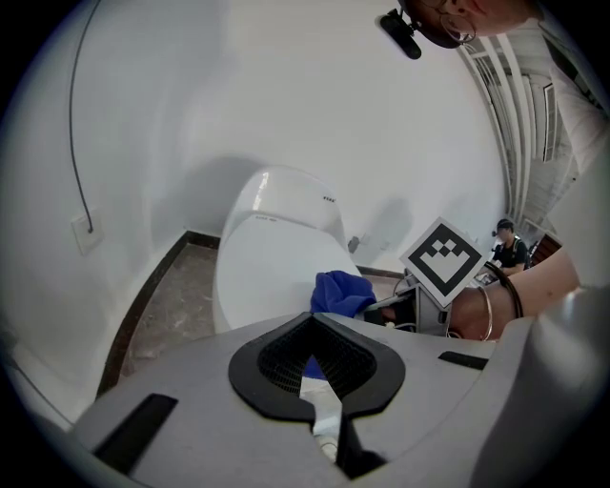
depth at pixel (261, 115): 55.1 cm
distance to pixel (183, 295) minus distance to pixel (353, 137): -17.3 cm
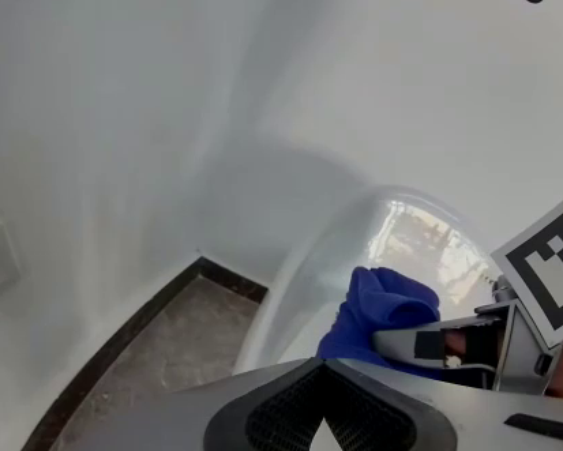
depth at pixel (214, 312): 68.9 cm
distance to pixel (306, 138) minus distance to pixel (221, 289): -23.9 cm
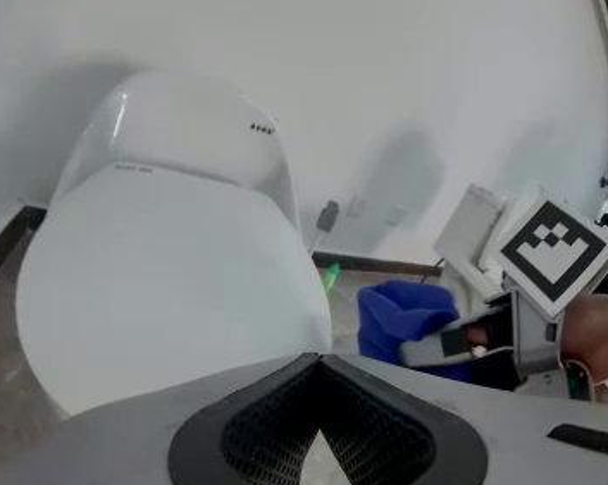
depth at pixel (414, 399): 7.0 cm
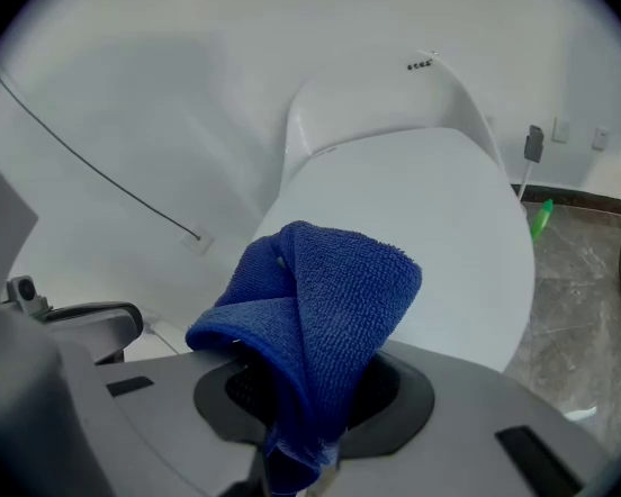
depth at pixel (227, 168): 65.6 cm
